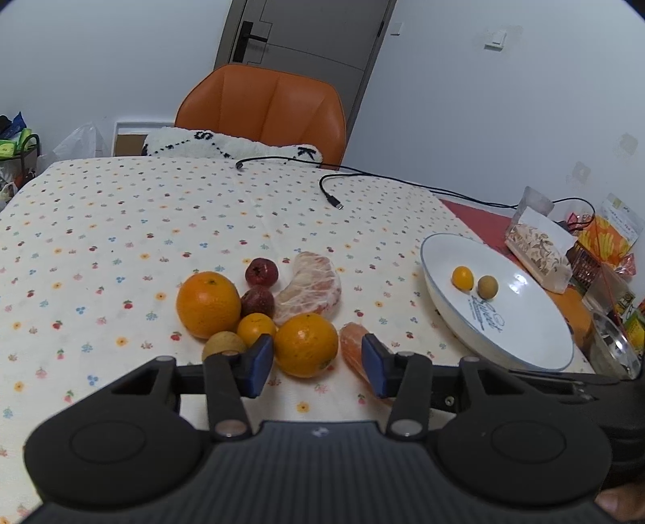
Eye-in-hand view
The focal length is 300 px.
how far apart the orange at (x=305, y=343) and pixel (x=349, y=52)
1794 mm
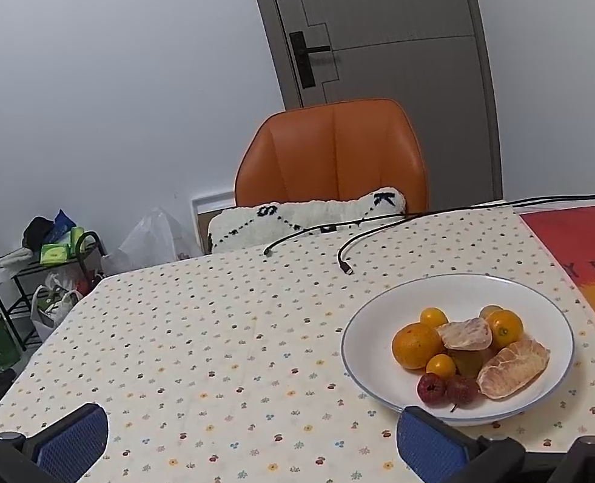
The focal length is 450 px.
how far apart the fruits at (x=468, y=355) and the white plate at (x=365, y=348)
96 mm
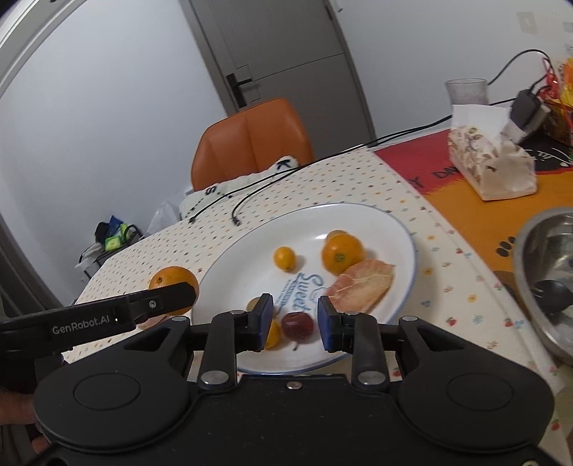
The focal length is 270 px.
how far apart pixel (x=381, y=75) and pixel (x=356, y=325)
1502 mm
